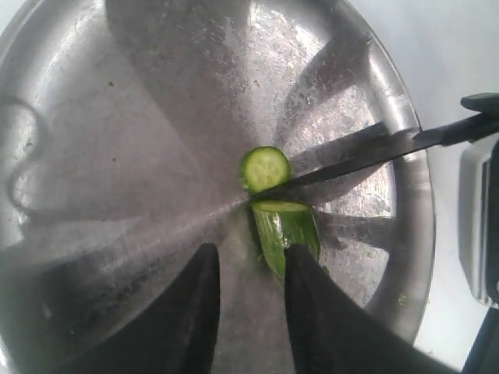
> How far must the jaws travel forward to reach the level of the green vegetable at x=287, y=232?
about 4.1 cm
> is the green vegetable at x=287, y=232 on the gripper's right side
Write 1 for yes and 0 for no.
1
